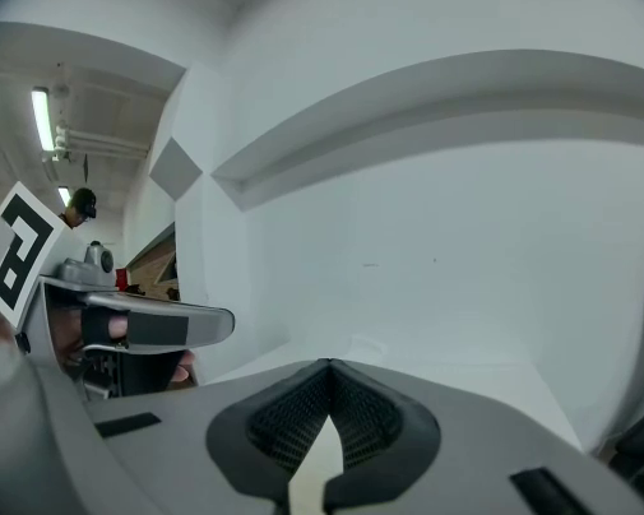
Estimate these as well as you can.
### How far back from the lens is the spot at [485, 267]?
Depth: 37.0 cm.

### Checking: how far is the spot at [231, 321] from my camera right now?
About 14.6 cm from the camera.

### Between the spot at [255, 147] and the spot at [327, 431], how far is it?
It comes to 80.9 cm.

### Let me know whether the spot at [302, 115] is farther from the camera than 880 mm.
no

